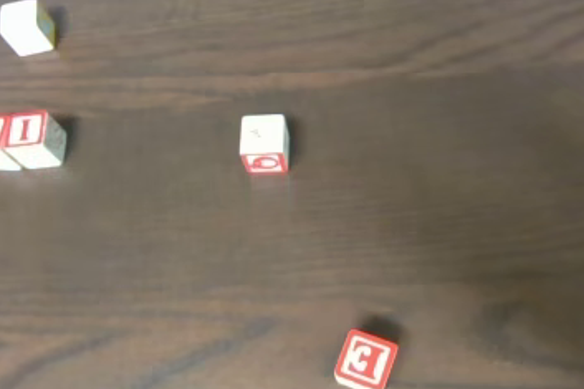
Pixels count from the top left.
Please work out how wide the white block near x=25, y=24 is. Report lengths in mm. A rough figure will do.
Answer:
About 40 millimetres
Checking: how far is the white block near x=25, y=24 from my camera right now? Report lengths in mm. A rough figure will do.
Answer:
About 428 millimetres
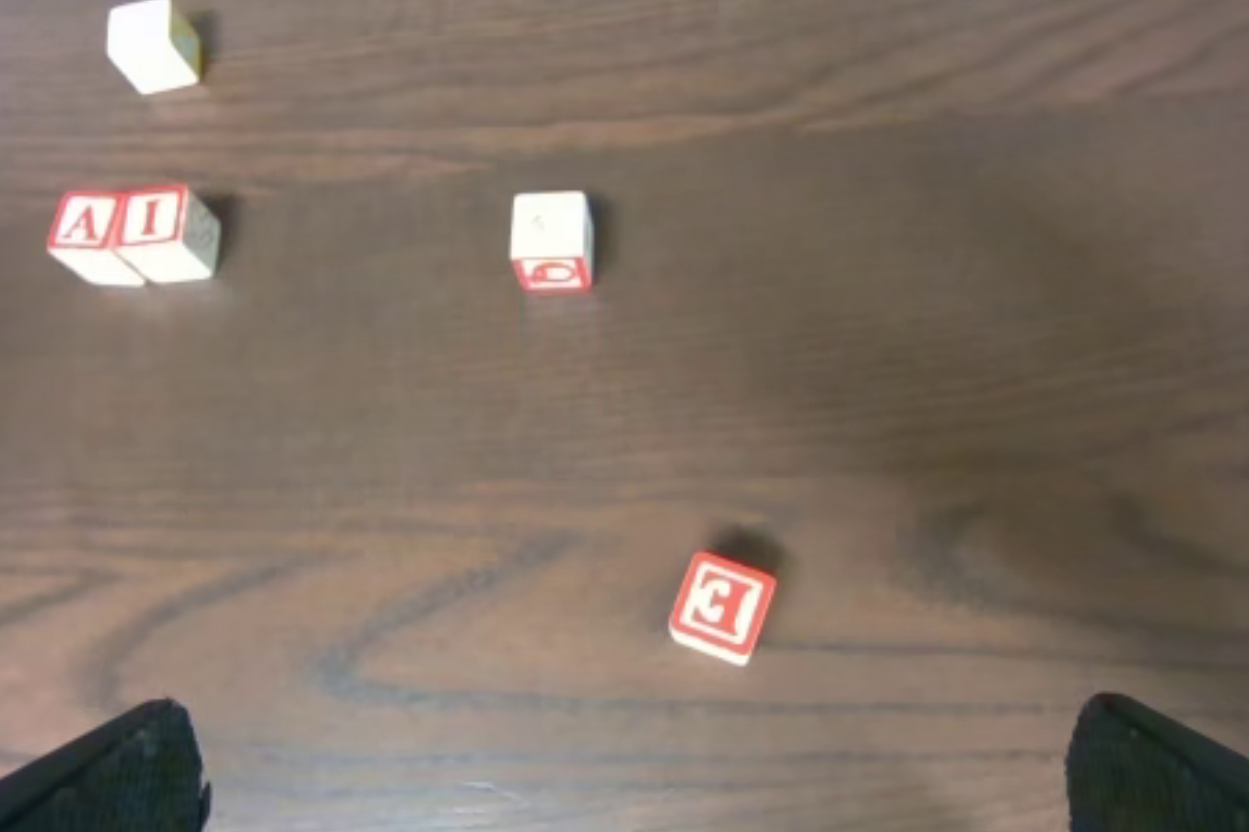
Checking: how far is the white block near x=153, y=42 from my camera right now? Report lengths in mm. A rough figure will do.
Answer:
About 427 millimetres
